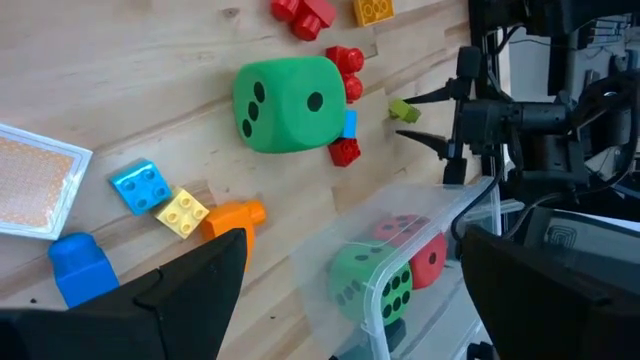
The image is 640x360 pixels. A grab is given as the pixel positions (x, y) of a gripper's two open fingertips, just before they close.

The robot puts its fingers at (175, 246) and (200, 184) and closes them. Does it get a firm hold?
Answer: Yes

